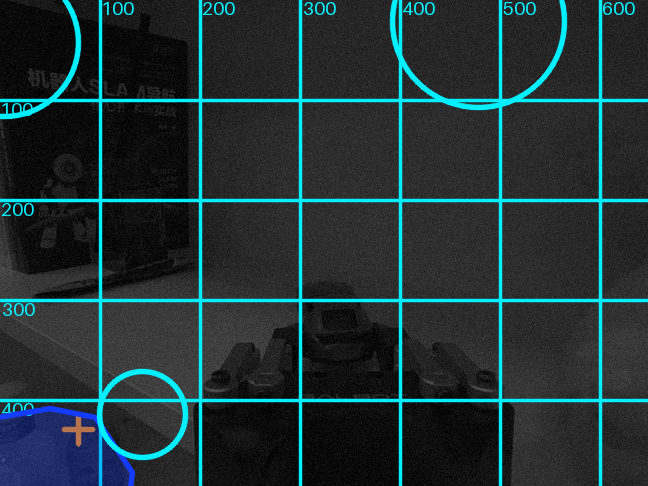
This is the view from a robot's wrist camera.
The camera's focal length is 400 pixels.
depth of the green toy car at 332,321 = 0.216m
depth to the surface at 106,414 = 0.645m
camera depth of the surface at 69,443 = 0.517m
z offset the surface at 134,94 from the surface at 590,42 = 0.132m
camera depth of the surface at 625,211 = 0.175m
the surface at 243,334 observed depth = 0.253m
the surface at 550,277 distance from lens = 0.285m
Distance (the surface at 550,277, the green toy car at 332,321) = 0.176m
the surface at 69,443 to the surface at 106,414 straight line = 0.131m
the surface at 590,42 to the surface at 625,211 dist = 0.140m
